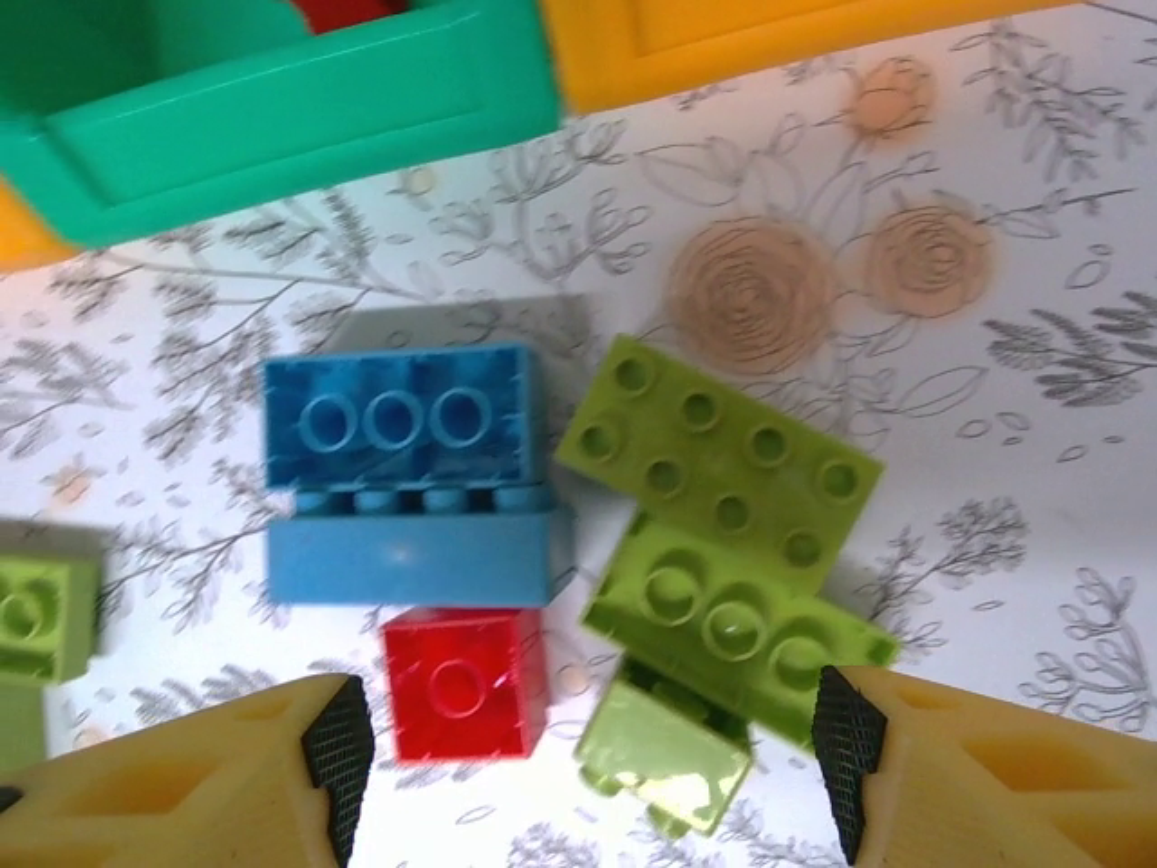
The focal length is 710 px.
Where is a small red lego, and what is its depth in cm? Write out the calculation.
Position in the image: (465, 684)
Endpoints: (387, 688), (545, 680)
Size in pixels = √((545 − 387)² + (688 − 680)²) = 158 px
True size ≈ 3.6 cm
Distance from the camera = focal length × true size / size in pixels = 710 × 3.6 / 158 = 16.2 cm
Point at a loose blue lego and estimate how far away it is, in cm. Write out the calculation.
Position in the image: (405, 462)
Endpoints: (401, 351), (406, 483)
Size in pixels = √((406 − 401)² + (483 − 351)²) = 132 px
True size ≈ 3.0 cm
Distance from the camera = focal length × true size / size in pixels = 710 × 3.0 / 132 = 16.1 cm
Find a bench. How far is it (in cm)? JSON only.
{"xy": [1033, 452], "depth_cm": 15.8}
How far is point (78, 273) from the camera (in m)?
0.199
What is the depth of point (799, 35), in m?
0.136
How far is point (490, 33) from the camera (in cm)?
13.4
